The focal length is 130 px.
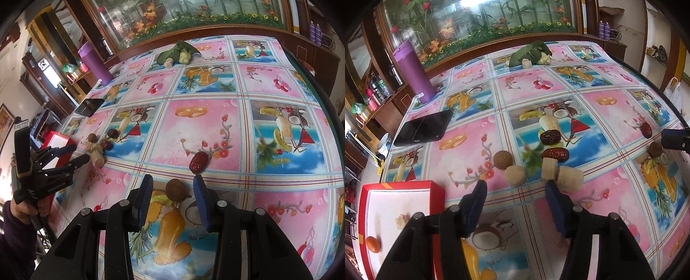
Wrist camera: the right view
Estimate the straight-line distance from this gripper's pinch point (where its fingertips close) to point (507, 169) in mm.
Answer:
19

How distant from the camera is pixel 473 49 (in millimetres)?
839

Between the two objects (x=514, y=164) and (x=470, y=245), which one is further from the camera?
(x=514, y=164)

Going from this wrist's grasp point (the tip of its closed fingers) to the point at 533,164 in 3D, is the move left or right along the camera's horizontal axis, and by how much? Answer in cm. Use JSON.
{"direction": "right", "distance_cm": 2.2}

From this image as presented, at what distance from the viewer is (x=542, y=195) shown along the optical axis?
0.13 meters

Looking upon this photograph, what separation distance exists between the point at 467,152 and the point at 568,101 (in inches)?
7.37

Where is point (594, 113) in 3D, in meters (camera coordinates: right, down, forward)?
(0.128, -0.057, 0.185)

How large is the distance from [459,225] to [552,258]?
0.10m

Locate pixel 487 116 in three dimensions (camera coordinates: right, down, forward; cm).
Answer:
(-4.7, -5.4, 21.8)

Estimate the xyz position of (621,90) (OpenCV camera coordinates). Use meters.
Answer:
(0.243, -0.133, 0.211)

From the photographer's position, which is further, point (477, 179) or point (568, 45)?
point (568, 45)

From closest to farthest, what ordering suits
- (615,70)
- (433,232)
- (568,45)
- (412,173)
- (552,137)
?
(433,232)
(552,137)
(412,173)
(615,70)
(568,45)

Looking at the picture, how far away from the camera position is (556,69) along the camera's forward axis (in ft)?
0.96

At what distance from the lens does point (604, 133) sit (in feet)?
0.53

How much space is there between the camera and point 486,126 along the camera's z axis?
205 millimetres

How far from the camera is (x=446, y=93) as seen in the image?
1.052 feet

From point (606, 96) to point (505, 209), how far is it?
270 millimetres

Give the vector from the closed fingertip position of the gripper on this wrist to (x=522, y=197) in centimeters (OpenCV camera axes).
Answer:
(0.8, 1.8, 0.5)

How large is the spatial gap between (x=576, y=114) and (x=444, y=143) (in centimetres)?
22.4

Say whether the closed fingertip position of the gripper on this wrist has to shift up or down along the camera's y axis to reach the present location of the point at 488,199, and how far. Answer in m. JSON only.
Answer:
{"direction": "down", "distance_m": 0.023}

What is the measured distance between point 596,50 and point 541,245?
626mm

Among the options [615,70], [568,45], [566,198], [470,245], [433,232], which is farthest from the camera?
[568,45]

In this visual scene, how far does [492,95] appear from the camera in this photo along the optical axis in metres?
0.26

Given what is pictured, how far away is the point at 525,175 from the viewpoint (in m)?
0.14

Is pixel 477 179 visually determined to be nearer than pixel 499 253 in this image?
No

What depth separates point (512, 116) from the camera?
20.8 centimetres

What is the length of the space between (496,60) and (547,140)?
37.1 centimetres
